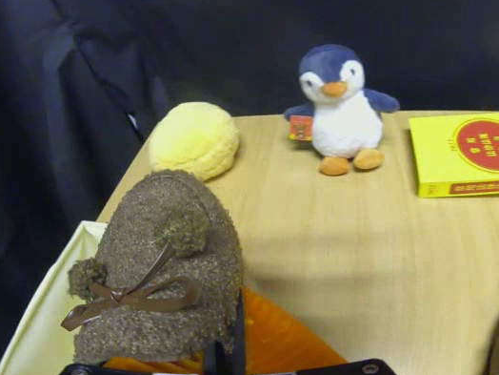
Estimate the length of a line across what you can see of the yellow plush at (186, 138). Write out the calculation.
Actual span ≈ 15.3 cm
Edge pixels: (153, 131), (238, 149)
Apparent span = sqrt((238 - 153)^2 + (149 - 131)^2) = 87 px
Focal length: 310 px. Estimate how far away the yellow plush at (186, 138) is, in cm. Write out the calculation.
Depth = focal length * actual span / apparent span = 310 * 15.3 / 87 = 54.5 cm
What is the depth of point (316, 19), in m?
0.568
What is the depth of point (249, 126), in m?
0.665
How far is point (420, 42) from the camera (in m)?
0.507
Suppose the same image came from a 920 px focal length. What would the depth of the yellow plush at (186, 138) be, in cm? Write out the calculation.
Depth = focal length * actual span / apparent span = 920 * 15.3 / 87 = 161.8 cm
